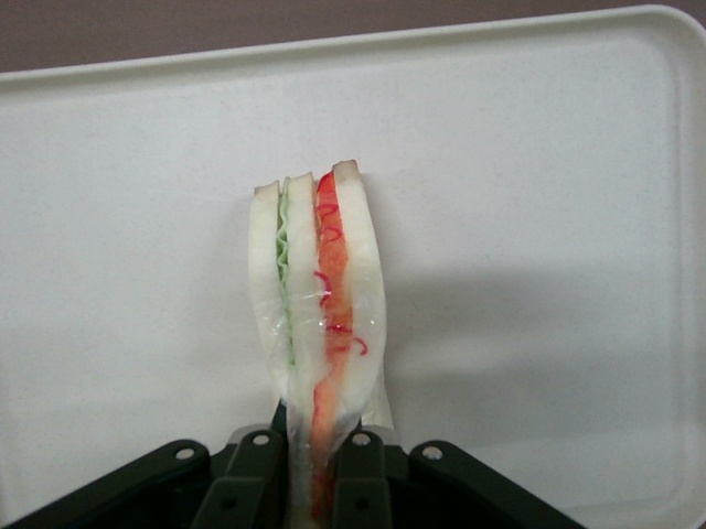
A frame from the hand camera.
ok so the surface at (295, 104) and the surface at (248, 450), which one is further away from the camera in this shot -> Between the surface at (295, 104) and the surface at (248, 450), the one lying at greater depth is the surface at (295, 104).
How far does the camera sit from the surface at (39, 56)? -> The surface at (39, 56) appears at a camera distance of 19.7 centimetres.
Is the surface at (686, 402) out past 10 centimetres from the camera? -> Yes
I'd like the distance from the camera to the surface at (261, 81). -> The surface at (261, 81) appears at a camera distance of 20.0 centimetres.
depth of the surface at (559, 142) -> In camera coordinates, the surface at (559, 142) has a depth of 20.6 centimetres.
